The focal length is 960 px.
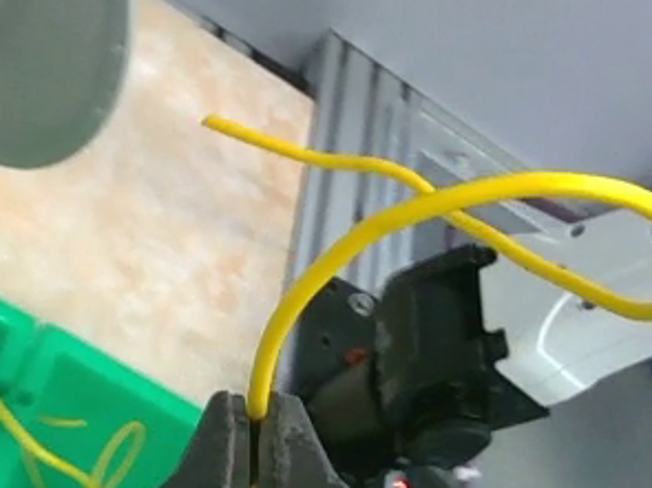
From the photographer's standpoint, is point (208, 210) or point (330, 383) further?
point (208, 210)

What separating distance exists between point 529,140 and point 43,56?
54.1 centimetres

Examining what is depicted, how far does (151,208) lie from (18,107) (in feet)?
0.688

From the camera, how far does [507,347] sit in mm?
410

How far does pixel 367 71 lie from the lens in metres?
0.734

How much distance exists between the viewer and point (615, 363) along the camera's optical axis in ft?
1.330

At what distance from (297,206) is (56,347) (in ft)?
0.903

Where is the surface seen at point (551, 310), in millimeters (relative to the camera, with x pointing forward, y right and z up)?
(402, 92, -28)

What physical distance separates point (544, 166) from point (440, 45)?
0.515 feet

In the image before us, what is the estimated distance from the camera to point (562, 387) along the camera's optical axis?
1.365 feet

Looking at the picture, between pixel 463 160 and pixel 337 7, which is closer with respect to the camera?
pixel 337 7

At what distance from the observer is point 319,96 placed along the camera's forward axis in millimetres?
685

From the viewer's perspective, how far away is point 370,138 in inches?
27.42

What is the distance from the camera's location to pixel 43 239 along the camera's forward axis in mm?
484

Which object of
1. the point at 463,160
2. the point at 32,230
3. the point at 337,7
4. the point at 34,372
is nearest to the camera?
the point at 34,372

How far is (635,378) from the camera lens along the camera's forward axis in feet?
2.506

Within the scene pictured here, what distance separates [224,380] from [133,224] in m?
0.100

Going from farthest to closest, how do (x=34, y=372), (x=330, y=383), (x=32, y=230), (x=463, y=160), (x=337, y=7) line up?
(x=463, y=160)
(x=337, y=7)
(x=330, y=383)
(x=32, y=230)
(x=34, y=372)

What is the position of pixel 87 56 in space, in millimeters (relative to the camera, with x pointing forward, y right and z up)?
(310, -78, 61)

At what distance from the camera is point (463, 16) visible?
70.5cm

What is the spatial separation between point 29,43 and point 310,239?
308 millimetres

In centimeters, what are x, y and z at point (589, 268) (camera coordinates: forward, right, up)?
(40.3, 10.8, -1.0)

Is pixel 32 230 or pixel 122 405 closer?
pixel 122 405
